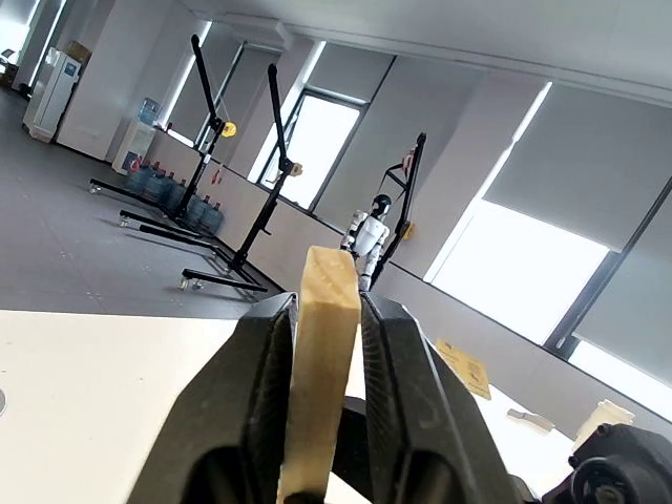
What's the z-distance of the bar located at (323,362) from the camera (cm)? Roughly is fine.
About 8cm.
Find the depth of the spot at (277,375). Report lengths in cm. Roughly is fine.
About 7cm.
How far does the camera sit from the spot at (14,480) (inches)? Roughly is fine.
About 8in.
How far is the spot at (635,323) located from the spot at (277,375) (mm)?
About 2806mm.
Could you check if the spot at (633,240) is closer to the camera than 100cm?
No.
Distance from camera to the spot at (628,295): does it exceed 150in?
No.
